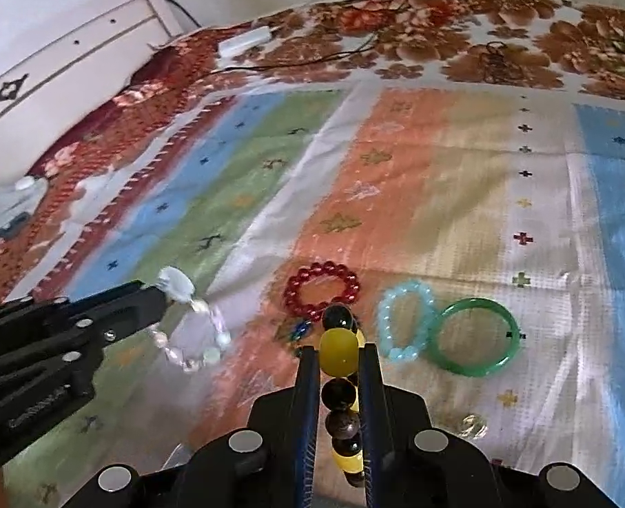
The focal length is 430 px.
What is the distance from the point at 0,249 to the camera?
59.6 cm

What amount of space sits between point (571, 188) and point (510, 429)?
29.7 cm

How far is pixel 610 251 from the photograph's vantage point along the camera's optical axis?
0.335 m

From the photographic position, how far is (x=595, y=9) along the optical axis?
2.157 feet

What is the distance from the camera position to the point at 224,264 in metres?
0.452

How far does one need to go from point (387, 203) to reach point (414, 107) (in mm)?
237

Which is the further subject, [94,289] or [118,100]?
[118,100]

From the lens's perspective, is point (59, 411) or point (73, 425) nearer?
point (59, 411)

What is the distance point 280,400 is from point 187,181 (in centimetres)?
56.5

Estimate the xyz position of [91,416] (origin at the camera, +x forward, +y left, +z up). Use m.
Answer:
(0.334, 0.208, -0.148)

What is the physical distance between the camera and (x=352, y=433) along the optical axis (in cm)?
11.4

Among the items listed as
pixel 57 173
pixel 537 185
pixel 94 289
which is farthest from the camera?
pixel 57 173

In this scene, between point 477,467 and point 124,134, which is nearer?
point 477,467

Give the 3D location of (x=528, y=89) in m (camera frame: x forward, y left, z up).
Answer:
(0.606, -0.356, 0.280)

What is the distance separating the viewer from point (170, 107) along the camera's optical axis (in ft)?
2.840

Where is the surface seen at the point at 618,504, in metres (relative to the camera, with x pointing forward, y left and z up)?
(0.186, -0.196, -0.165)

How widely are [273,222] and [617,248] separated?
0.374 meters

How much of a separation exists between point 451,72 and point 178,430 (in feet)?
2.336

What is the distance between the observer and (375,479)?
2.82 inches

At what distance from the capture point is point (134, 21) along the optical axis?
1.080 m

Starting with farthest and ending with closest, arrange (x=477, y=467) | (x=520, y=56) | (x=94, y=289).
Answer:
1. (x=520, y=56)
2. (x=94, y=289)
3. (x=477, y=467)

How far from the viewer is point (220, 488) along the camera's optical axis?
0.066m

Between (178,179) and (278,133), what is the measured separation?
6.76 inches
